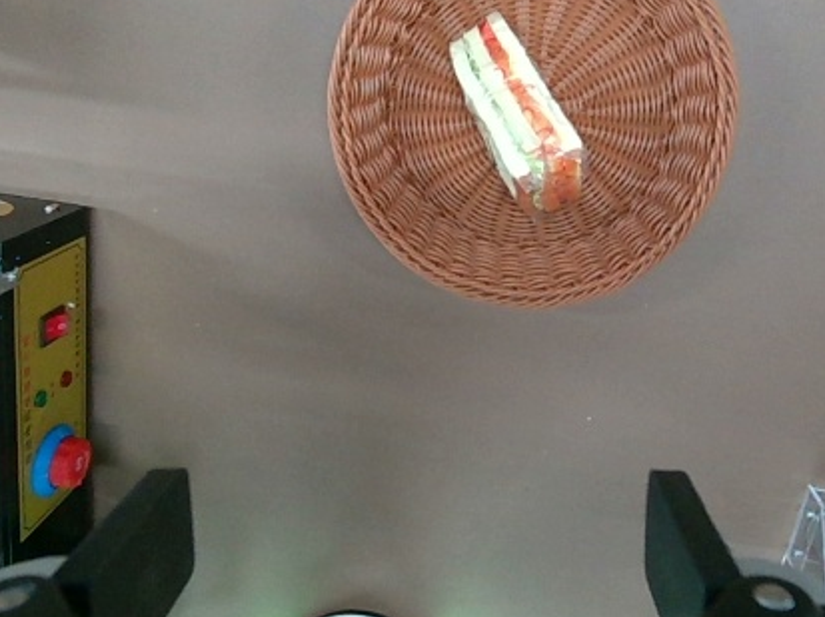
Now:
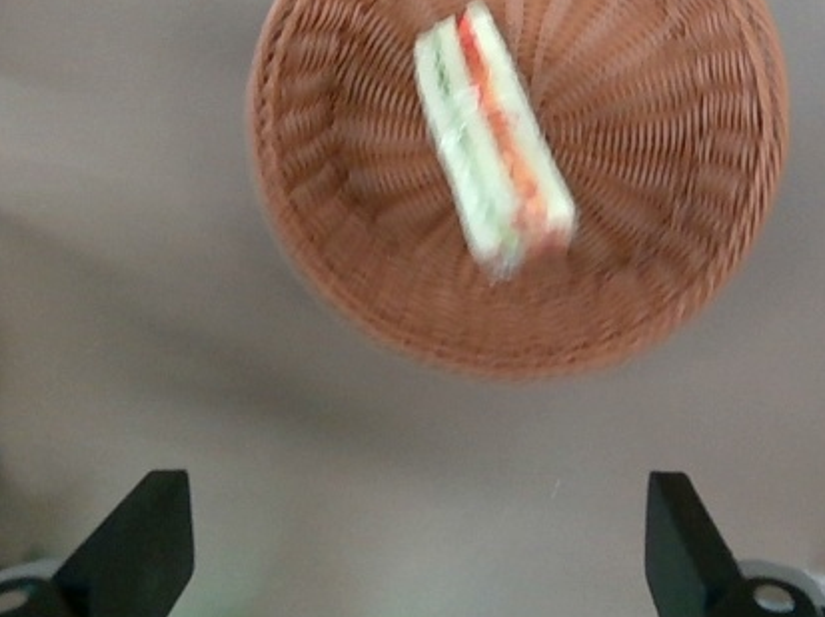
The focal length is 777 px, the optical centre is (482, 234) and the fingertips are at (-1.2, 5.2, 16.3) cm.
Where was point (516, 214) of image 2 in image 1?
[539, 150]
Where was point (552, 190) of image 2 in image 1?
[564, 132]
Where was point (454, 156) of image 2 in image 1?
[488, 116]
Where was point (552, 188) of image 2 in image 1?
[564, 130]
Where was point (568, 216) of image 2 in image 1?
[579, 151]
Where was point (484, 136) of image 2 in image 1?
[509, 99]
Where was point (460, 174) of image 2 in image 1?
[493, 126]
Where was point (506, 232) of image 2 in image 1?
[533, 163]
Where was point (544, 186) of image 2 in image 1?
[558, 129]
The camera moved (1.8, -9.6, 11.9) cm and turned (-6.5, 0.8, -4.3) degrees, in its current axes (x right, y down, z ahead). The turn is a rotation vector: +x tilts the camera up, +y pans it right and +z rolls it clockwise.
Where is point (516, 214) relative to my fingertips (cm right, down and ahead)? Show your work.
In image 1: (539, 150)
Lens distortion: small
Without the rotation = (539, 150) rotated by (6.5, -0.8, 4.3) degrees = (539, 64)
Parallax in y = 64 - 214 = -150 px
Pixels from centre = 64 - 234 = -170 px
Depth = (focal length · move down - pixels from centre · move ahead) / parallax = (777 · (-9.6) - (-170) · 11.9) / (-150) = (-7459.2 - (-2023)) / (-150) = -5436.2 / (-150) = 36.2 cm
Right of the camera = (x - centre x) · depth / focal length = (516 - 482) · 36.2 / 777 = 1.6 cm
Down from the camera = (y - centre y) · depth / focal length = (214 - 234) · 36.2 / 777 = -0.9 cm
From the fingertips = (right, down, depth) - fingertips = (1.6, -0.9, 36.2) - (-1.2, 5.2, 16.3) = (2.8, -6.1, 19.9) cm
Would the fingertips close on that exact spot? no
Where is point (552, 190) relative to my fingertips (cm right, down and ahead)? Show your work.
In image 1: (564, 132)
Lens distortion: small
Without the rotation = (564, 132) rotated by (6.5, -0.8, 4.3) degrees = (566, 47)
Parallax in y = 47 - 190 = -143 px
Pixels from centre = 47 - 234 = -187 px
Depth = (focal length · move down - pixels from centre · move ahead) / parallax = (777 · (-9.6) - (-187) · 11.9) / (-143) = (-7459.2 - (-2225.3)) / (-143) = -5233.9 / (-143) = 36.6 cm
Right of the camera = (x - centre x) · depth / focal length = (552 - 482) · 36.6 / 777 = 3.3 cm
Down from the camera = (y - centre y) · depth / focal length = (190 - 234) · 36.6 / 777 = -2.1 cm
From the fingertips = (right, down, depth) - fingertips = (3.3, -2.1, 36.6) - (-1.2, 5.2, 16.3) = (4.5, -7.3, 20.3) cm
Would the fingertips close on that exact spot? no
